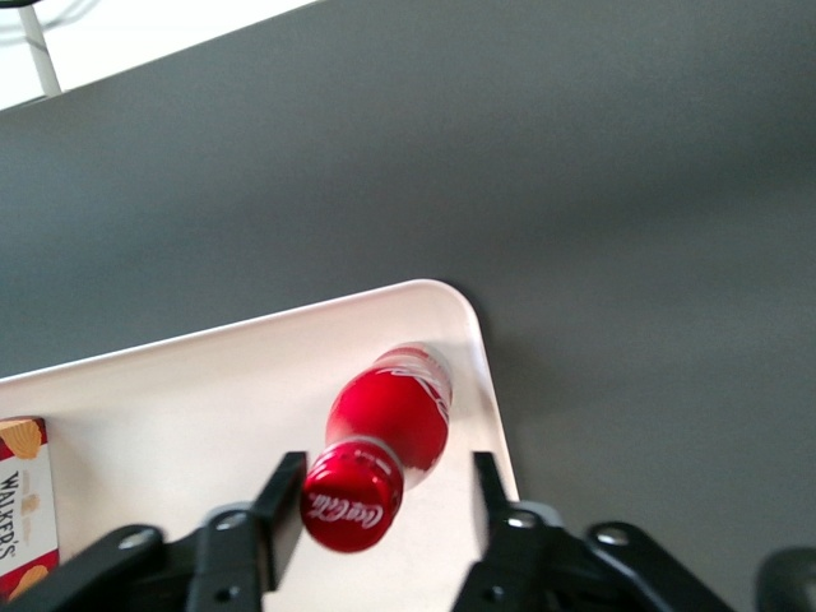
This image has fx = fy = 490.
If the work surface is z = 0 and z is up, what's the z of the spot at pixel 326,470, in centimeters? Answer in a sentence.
It's 17.9 cm up.
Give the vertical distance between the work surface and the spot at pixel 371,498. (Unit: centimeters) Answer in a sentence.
Its height is 18.0 cm.
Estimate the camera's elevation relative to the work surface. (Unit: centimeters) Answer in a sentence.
It's 31.0 cm up.
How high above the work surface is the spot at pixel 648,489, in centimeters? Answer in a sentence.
Its height is 0.0 cm.
